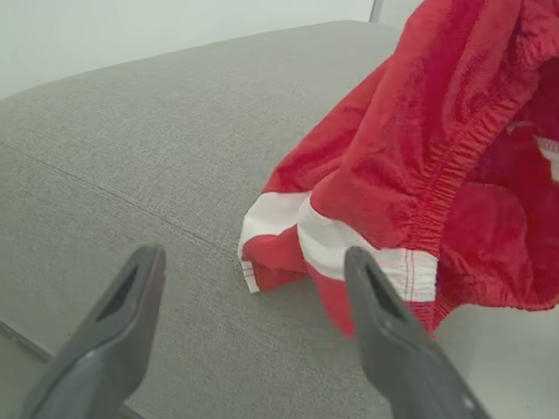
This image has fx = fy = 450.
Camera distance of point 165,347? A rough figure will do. I'd say 37 centimetres.
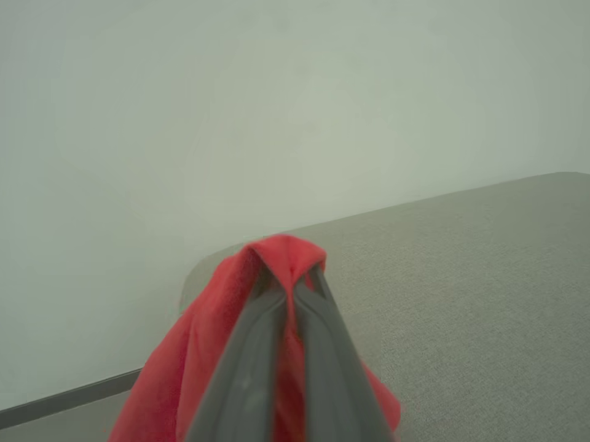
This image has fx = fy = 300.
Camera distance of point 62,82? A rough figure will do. I'd say 46 centimetres.
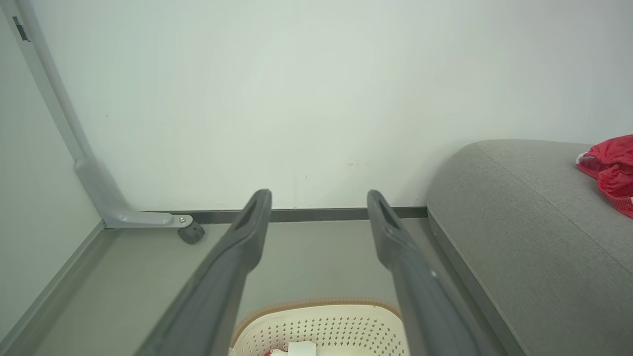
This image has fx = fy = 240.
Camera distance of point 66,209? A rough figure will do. I'd say 47 centimetres.
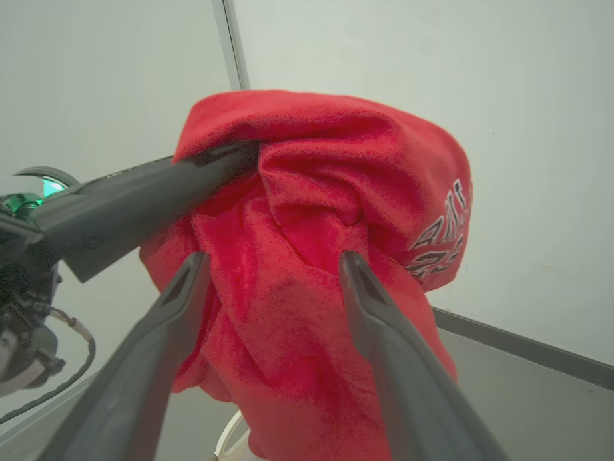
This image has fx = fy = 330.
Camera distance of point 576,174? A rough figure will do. I'd say 46 centimetres.
